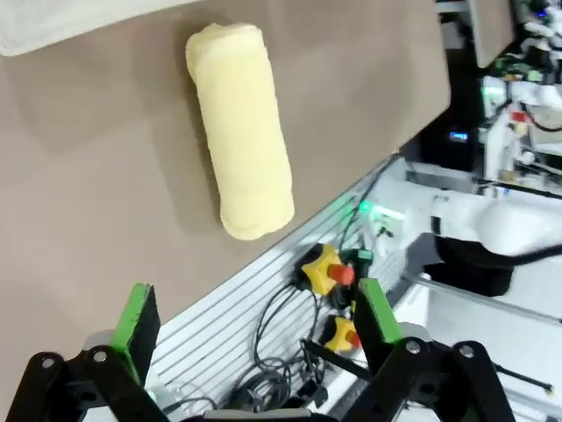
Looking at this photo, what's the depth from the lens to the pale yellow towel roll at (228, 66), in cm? About 30.4 centimeters from the camera.
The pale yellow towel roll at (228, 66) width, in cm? Best guess: 6.9 centimeters.
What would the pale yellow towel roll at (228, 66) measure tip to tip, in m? About 0.206 meters, I think.
